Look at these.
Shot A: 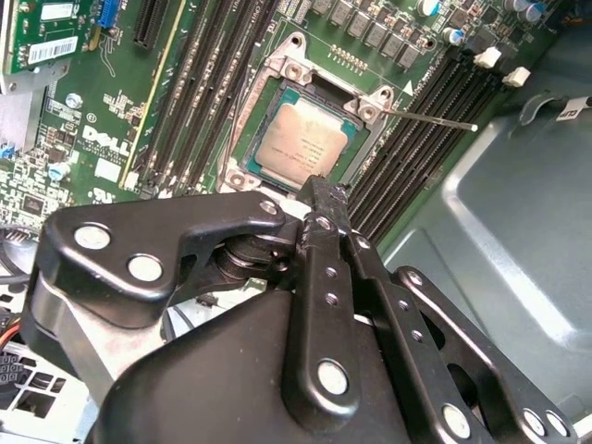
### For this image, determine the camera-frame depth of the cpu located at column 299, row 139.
roughly 20.4 cm

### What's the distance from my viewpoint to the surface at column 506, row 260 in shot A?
roughly 16.8 cm

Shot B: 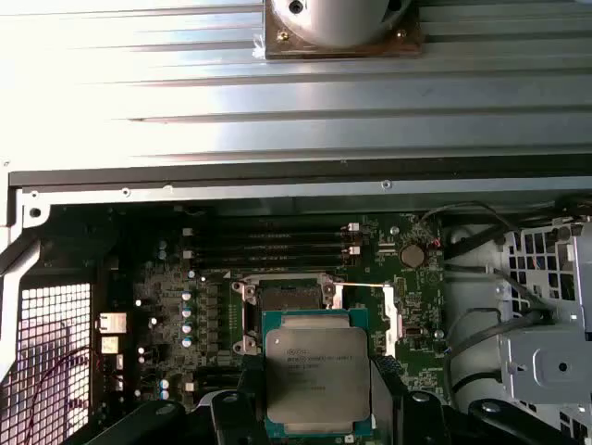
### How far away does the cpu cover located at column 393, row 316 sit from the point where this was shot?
roughly 28.0 cm

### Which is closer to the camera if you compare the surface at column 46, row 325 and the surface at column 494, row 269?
the surface at column 46, row 325

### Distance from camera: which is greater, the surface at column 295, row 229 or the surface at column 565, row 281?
the surface at column 295, row 229

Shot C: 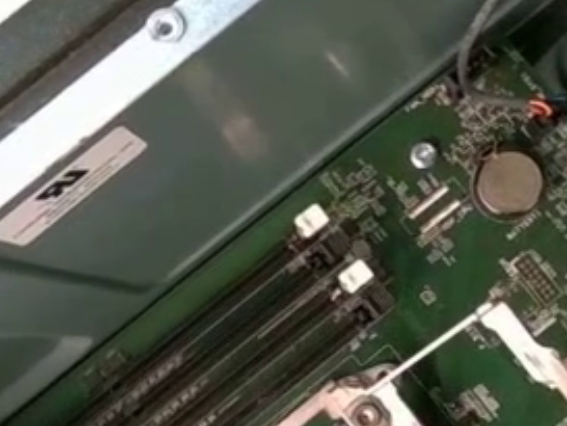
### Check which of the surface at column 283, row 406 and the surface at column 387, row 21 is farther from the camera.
the surface at column 283, row 406

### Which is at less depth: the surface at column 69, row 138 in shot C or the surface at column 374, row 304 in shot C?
the surface at column 69, row 138 in shot C

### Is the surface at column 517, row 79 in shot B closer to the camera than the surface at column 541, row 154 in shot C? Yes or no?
no

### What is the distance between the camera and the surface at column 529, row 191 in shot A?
roughly 17.5 cm

